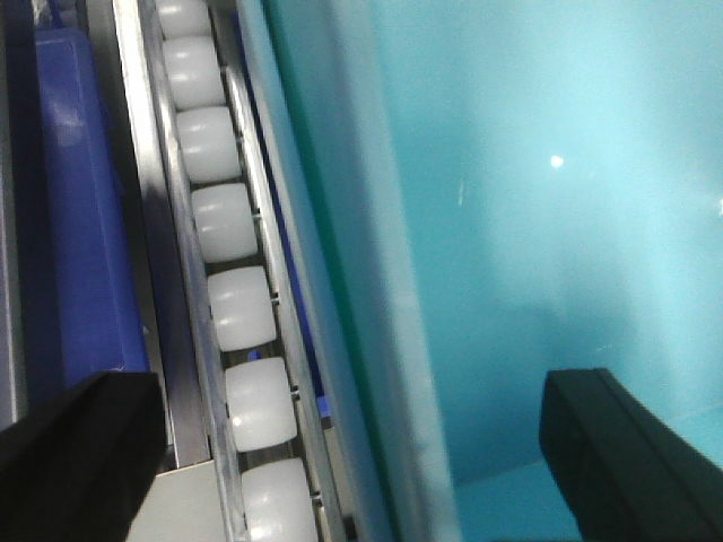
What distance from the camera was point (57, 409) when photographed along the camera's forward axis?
92mm

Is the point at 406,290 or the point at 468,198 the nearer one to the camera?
the point at 406,290

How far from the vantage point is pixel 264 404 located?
0.210 m

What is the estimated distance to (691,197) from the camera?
21.9 centimetres

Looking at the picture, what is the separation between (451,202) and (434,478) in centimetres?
13.8

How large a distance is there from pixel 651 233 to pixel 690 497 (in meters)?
0.163

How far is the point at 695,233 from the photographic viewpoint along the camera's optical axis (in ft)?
0.720

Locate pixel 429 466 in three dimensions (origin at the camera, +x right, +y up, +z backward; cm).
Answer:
(1.2, -3.2, -8.0)

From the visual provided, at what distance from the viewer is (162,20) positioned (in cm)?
24.7

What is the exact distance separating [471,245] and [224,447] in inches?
4.69

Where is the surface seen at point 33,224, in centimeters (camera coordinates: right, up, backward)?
(-13.1, 0.9, -23.4)

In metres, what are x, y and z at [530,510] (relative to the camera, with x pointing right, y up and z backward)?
(0.063, -0.093, -0.196)

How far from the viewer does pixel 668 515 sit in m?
0.073

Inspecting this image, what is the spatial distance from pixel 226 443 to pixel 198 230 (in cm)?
8.4

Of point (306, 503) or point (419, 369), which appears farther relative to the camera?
point (306, 503)

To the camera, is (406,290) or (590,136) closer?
(406,290)

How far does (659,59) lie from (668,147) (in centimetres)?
3.4

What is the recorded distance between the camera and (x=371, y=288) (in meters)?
0.085

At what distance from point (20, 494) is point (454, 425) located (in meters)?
0.158

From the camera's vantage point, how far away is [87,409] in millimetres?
97

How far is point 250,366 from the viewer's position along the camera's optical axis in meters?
0.215
